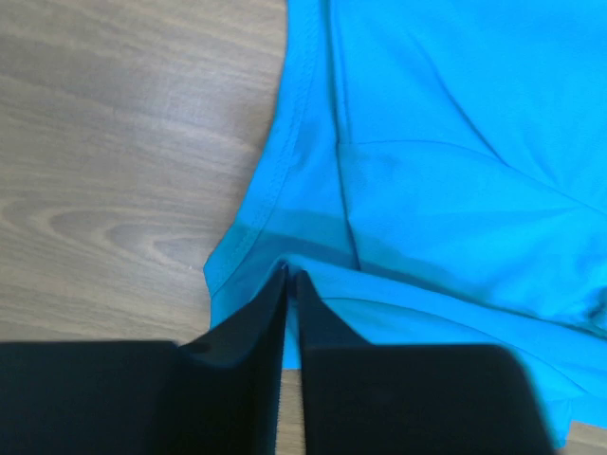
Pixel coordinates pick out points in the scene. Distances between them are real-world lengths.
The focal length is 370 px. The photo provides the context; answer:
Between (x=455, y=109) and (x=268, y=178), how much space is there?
98 millimetres

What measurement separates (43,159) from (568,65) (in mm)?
255

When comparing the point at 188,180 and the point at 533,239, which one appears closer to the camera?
the point at 188,180

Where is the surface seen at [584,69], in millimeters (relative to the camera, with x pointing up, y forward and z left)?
(80, 181, -138)

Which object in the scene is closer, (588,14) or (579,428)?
(588,14)

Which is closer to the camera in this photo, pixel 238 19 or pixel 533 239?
pixel 238 19

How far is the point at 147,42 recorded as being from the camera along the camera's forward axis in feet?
0.531

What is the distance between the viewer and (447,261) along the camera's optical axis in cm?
20.0

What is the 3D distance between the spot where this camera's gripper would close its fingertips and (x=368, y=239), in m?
0.059

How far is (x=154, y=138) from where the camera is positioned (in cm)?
17.2

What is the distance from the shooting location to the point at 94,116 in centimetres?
16.7

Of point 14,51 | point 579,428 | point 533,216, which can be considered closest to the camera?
point 14,51

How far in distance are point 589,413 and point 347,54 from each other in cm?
25.7

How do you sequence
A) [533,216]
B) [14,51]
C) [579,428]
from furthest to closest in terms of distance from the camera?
[579,428] > [533,216] > [14,51]

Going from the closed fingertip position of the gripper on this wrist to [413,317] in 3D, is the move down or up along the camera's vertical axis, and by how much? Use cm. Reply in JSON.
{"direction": "down", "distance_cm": 2.8}

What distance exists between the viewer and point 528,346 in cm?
21.2

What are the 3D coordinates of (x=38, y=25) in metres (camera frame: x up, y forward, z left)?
(0.088, 0.156, 0.114)

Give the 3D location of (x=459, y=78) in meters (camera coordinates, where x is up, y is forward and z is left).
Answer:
(0.074, 0.177, -0.074)

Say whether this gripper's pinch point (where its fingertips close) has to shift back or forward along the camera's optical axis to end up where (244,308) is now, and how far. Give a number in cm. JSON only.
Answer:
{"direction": "back", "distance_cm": 4.7}

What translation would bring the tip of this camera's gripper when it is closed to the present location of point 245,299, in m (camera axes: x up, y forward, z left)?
(-0.015, 0.037, 0.024)

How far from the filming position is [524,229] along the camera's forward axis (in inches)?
7.88

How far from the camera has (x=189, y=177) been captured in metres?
0.178

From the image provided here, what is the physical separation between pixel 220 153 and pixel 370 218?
0.080 m

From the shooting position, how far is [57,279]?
0.185 meters

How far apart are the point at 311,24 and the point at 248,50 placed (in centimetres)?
3.0

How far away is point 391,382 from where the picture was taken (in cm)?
3.2

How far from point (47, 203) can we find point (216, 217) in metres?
0.080
